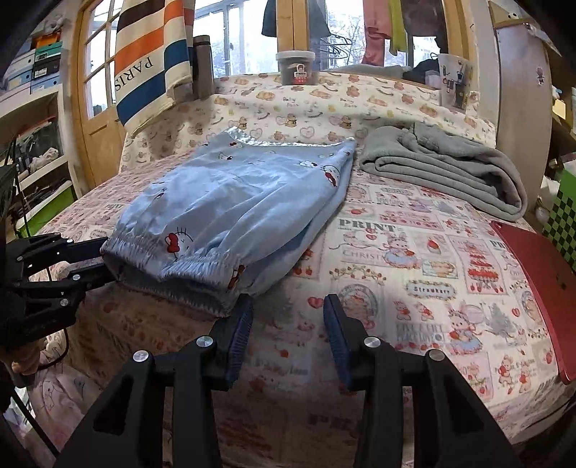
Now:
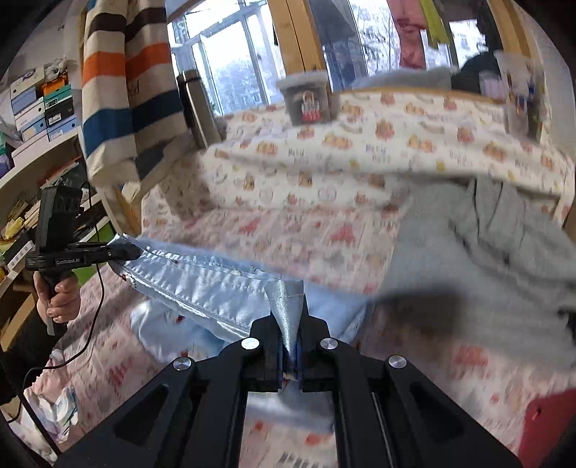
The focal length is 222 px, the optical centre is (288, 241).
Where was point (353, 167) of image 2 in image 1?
[330, 111]
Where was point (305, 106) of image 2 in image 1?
[297, 72]
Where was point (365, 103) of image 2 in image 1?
[337, 78]
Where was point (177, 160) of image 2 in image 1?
[174, 106]
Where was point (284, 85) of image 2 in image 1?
[284, 55]
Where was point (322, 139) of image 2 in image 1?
[309, 92]
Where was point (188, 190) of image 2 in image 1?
[178, 133]
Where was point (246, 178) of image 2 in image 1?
[240, 120]
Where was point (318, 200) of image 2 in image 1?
[299, 136]
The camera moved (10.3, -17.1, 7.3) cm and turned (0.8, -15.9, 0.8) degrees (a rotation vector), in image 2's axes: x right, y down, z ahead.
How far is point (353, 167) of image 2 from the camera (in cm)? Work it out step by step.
In image 1: (330, 111)
Lens distortion: too large to triangulate
Depth by eye: about 30.7 cm
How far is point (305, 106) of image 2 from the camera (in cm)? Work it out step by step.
In image 1: (297, 72)
Lens distortion: too large to triangulate
Depth by eye: about 33.8 cm
